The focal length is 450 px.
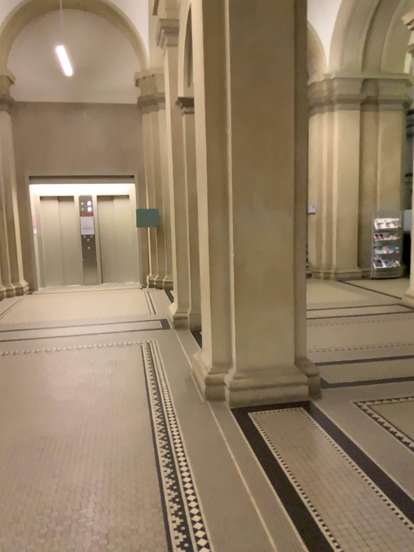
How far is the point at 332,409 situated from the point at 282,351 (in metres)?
0.63

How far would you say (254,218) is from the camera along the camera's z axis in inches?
150

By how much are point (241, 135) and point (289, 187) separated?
586mm

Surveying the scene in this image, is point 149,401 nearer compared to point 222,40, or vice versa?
point 222,40

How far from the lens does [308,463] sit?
9.64ft

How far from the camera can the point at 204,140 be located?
12.9 ft

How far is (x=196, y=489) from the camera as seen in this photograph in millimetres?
2693

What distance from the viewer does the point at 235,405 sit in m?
3.83

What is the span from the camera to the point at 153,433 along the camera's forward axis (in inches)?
134

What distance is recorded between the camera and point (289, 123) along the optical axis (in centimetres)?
375

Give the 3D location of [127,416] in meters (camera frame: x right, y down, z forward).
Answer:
(-0.65, 1.20, 3.71)

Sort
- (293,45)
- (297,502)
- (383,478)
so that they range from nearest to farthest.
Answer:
1. (297,502)
2. (383,478)
3. (293,45)

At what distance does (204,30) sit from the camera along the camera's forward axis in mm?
3807

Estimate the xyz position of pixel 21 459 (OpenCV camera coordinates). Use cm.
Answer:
(-125, 129, 308)

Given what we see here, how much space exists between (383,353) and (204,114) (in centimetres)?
308

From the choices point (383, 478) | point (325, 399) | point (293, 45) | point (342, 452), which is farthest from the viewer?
point (325, 399)

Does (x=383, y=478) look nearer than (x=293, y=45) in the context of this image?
Yes

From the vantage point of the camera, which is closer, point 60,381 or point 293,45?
point 293,45

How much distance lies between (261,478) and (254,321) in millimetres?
1403

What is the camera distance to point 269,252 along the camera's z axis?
152 inches

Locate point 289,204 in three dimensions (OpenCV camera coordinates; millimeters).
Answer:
(704, -554, 3855)

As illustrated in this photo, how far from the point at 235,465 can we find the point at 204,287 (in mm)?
1631

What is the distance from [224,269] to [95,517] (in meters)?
2.13
